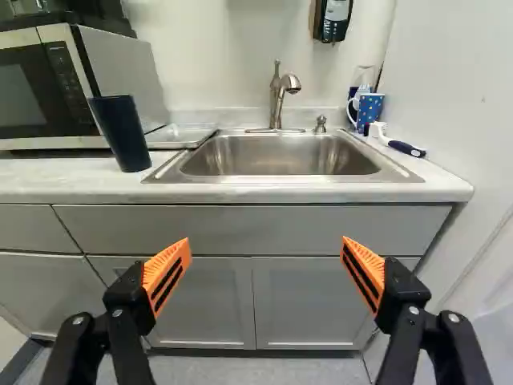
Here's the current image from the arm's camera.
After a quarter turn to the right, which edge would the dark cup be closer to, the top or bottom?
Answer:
top
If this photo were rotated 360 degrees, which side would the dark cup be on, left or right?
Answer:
left
